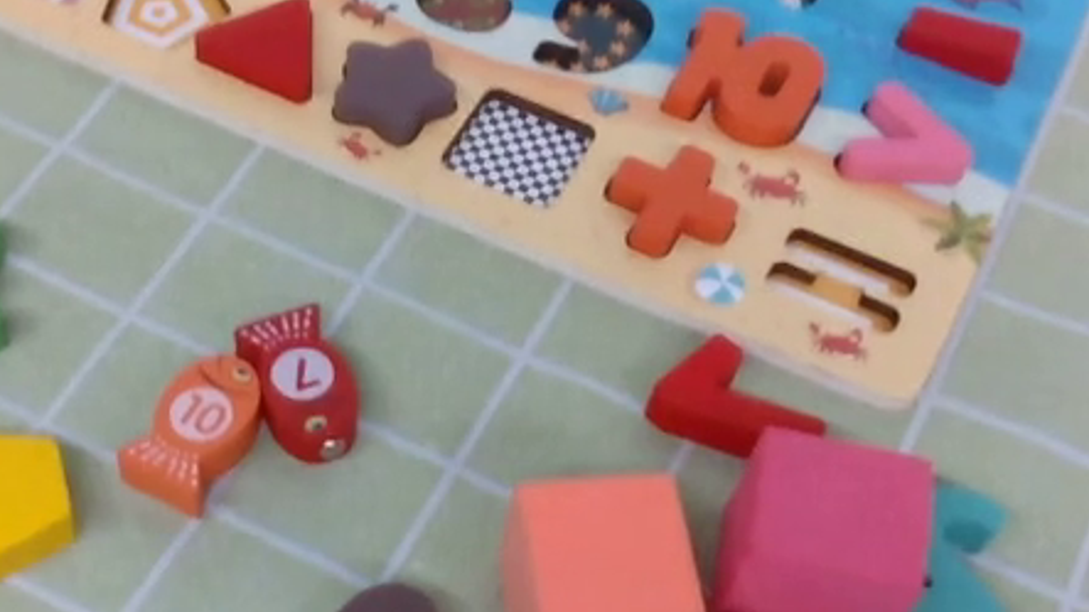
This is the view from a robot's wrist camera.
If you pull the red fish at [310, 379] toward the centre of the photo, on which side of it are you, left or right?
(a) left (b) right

(b)

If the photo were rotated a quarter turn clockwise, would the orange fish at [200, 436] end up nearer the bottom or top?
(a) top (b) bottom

(a)

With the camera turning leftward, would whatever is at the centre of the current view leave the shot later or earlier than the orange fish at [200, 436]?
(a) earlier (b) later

(a)

